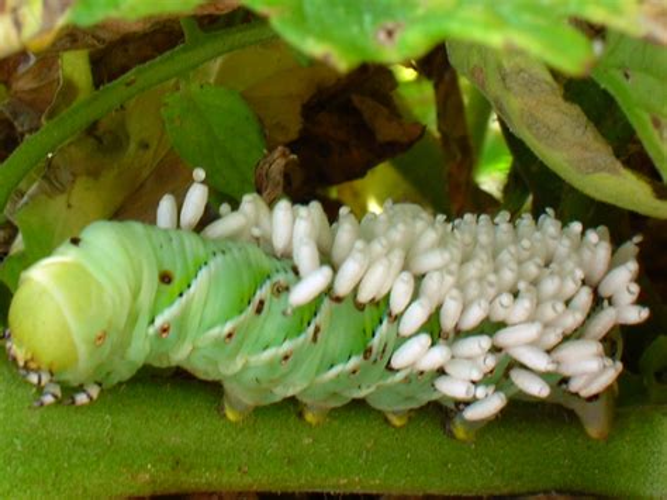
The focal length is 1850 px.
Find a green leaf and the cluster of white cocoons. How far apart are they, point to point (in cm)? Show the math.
Green leaf: at (216, 135), depth ≈ 19.0 cm
Cluster of white cocoons: at (453, 288), depth ≈ 17.2 cm
Gap across the image ≈ 2.8 cm
Depth gap = 19.0 − 17.2 = 1.8 cm
Total distance = √(gap across the image² + depth gap²) = √(2.8² + 1.8²) = 3.3 cm
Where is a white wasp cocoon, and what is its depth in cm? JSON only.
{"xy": [282, 227], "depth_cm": 17.0}
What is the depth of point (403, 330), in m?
0.170
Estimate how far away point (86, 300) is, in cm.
15.1
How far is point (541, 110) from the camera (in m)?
0.162
